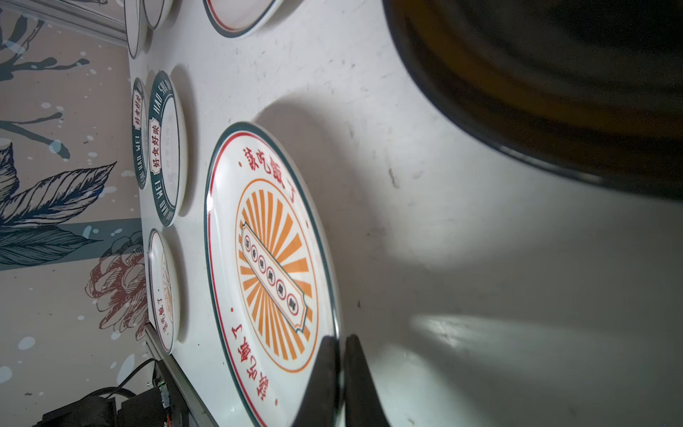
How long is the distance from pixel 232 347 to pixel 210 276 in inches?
2.38

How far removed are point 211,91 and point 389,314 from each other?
241 mm

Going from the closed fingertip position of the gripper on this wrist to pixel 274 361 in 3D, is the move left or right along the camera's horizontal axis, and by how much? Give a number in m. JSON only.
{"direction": "left", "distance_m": 0.042}

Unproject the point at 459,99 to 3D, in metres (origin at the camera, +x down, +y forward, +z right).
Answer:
(-0.027, 0.063, 0.031)

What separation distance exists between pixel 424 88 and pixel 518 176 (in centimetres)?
3.5

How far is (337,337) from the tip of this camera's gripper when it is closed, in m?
0.012

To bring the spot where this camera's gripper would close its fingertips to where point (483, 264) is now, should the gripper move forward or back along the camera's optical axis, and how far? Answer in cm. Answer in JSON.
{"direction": "back", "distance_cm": 1.9}

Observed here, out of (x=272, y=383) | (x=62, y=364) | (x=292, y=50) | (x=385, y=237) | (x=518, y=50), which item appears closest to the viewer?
(x=518, y=50)

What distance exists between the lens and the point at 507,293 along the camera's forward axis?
72mm

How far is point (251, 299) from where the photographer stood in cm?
17.9

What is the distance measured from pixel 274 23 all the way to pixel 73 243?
75.5 cm

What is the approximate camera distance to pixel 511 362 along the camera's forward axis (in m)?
0.073

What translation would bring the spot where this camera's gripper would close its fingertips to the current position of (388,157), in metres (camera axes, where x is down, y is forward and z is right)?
(-0.070, 0.001, 0.020)

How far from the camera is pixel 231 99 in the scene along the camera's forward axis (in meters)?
0.198

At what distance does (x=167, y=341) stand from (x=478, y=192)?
477 mm

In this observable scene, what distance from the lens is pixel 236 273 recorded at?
0.193 meters

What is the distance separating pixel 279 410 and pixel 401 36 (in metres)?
0.193

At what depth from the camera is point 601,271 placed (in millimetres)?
58

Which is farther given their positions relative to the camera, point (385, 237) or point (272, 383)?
point (272, 383)

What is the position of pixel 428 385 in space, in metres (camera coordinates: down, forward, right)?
(0.063, 0.092, 0.034)

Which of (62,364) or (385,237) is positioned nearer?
(385,237)

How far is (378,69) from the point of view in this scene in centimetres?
9.6

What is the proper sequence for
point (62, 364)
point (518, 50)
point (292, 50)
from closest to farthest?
1. point (518, 50)
2. point (292, 50)
3. point (62, 364)

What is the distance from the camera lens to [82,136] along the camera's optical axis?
59.1cm

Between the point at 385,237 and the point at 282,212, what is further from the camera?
the point at 282,212

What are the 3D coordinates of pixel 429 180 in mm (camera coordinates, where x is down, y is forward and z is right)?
(-10, 85, 31)

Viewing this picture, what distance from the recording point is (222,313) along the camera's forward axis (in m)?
0.207
